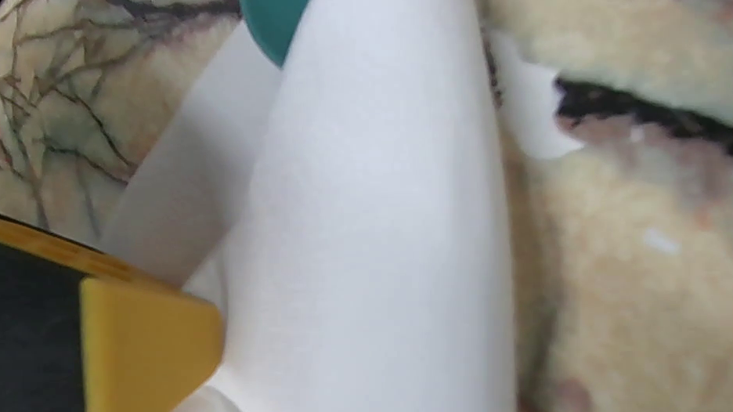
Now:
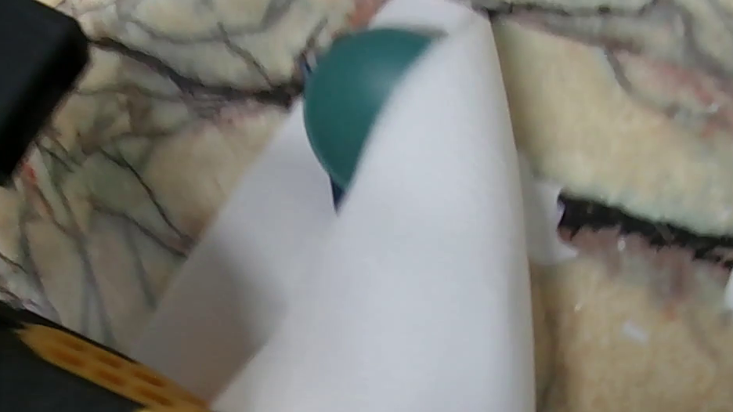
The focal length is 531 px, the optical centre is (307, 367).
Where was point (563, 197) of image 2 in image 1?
[561, 81]
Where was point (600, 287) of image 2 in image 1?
[613, 186]
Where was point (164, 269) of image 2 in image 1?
[110, 200]
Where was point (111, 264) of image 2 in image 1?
[62, 204]
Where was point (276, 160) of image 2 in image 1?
[226, 70]
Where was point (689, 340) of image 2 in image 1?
[729, 254]
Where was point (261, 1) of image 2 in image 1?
out of view
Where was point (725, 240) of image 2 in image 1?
out of view
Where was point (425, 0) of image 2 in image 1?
out of view
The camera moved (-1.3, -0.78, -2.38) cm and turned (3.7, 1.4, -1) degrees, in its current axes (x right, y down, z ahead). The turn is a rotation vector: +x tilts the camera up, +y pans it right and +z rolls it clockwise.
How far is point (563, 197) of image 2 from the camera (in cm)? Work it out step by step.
Match in image 1: (561, 81)
Lens distortion: too large to triangulate
Depth ≈ 10.5 cm
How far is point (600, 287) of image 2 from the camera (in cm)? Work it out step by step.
Match in image 1: (613, 186)
Lens distortion: too large to triangulate
Depth ≈ 10.2 cm
